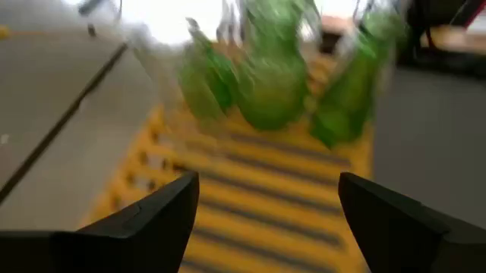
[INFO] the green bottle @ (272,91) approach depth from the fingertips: 13 cm
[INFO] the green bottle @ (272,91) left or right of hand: right
